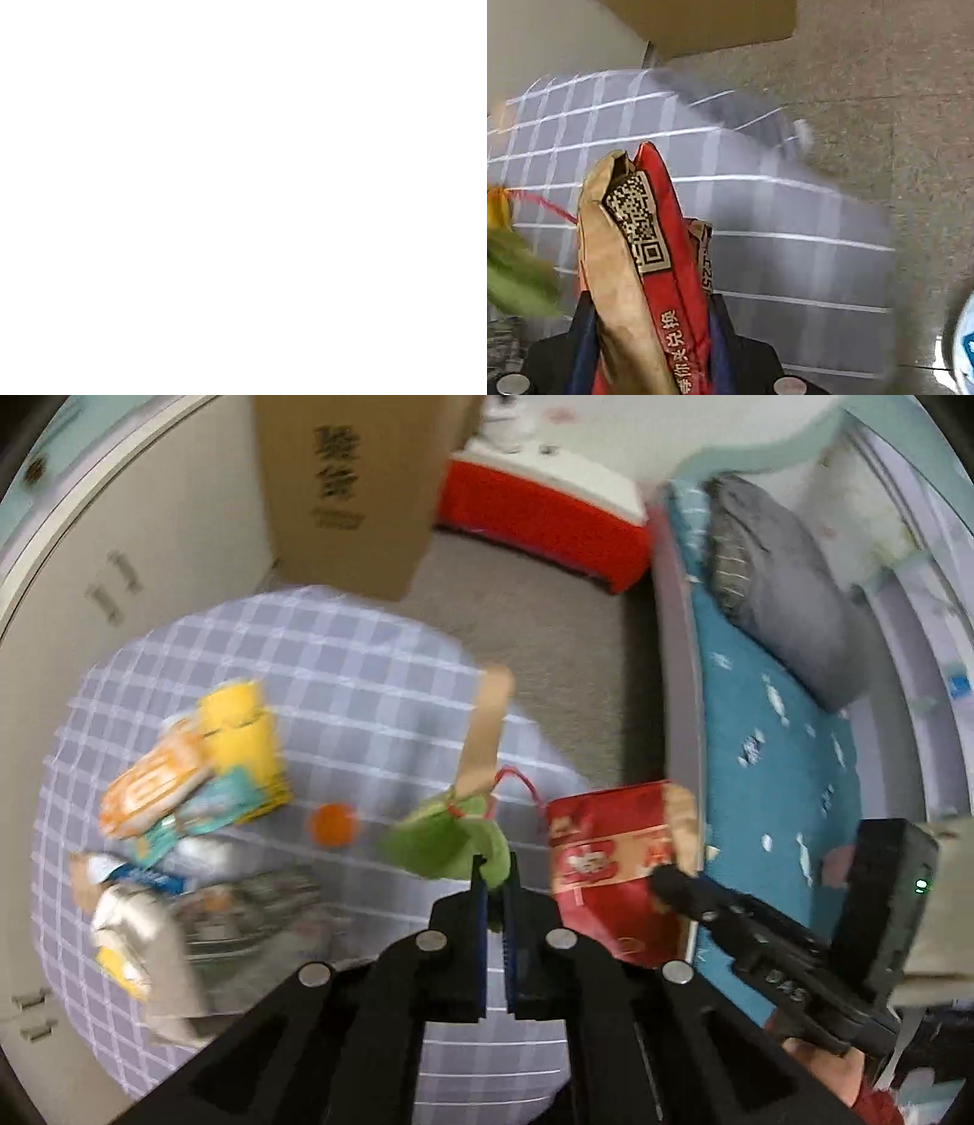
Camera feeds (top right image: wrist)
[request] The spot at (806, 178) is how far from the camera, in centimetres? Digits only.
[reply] 24.6
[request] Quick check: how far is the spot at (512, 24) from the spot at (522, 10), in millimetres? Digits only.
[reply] 49
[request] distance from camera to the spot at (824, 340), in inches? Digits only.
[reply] 7.8
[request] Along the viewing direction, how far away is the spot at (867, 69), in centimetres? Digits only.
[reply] 100.9
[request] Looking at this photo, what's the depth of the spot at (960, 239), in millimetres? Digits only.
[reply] 799
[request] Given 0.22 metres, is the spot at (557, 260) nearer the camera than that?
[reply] no
